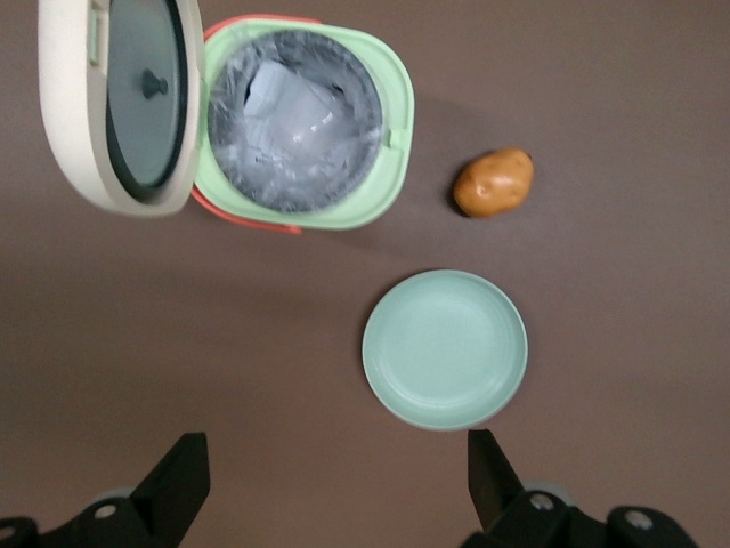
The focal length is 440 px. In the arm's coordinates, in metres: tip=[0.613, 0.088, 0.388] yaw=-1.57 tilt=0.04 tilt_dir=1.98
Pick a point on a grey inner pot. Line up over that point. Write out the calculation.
Grey inner pot: pixel (298, 120)
Spot straight below the gripper: (374, 273)
Error right in the picture ≈ -0.050 m
Error up in the picture ≈ 0.145 m
Picture right, in the arm's axes = (cos(yaw), sin(yaw)) = (cos(-1.57), sin(-1.57)) = (0.001, -1.000)
Picture up, in the arm's axes = (-sin(yaw), cos(yaw)) = (1.000, 0.001)
Move = error right · picture right + error up · picture up = -0.050 · (0.001, -1.000) + 0.145 · (1.000, 0.001) = (0.145, 0.050) m
Target = tip + move = (0.613, 0.088) + (0.145, 0.050) = (0.758, 0.138) m
Distance to move = √(0.145² + 0.050²) = 0.153 m
Lined up before the move (within 0.02 m)? 0.153 ≥ 0.02, so no
